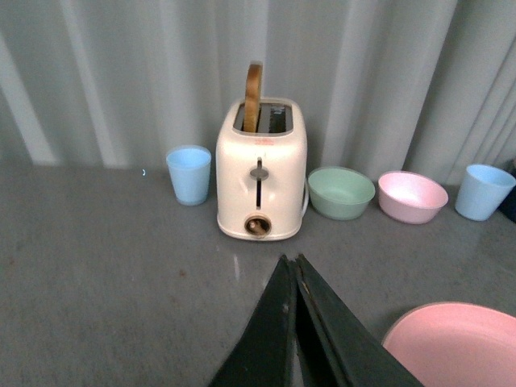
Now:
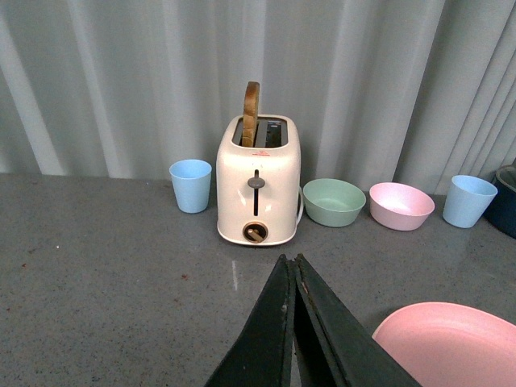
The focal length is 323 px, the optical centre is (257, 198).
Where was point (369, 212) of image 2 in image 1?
[378, 204]
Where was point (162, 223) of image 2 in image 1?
[159, 216]
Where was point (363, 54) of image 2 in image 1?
[373, 34]
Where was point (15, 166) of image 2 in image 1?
[5, 156]
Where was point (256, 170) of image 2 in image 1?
[259, 160]
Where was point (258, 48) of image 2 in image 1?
[260, 28]
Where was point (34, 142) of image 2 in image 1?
[23, 130]
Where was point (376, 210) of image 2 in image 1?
[386, 201]
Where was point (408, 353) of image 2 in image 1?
[423, 358]
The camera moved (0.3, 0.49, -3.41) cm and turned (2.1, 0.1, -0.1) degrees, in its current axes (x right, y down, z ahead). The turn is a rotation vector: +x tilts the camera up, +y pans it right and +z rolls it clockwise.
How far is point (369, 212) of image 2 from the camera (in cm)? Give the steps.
Same point in image 1: (378, 204)
Lens distortion: small
Without the rotation = (378, 204) rotated by (-2.1, -0.1, 0.1) degrees = (378, 216)
Shift in x = 378 - 369 = 9 px, too small to triangulate
Depth by eye: about 65.6 cm
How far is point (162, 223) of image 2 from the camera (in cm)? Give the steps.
Same point in image 1: (159, 216)
Lens distortion: small
Without the rotation = (159, 216) rotated by (-2.1, -0.1, 0.1) degrees = (158, 228)
Shift in y = 228 - 223 = 5 px, too small to triangulate
Depth by eye: about 60.0 cm
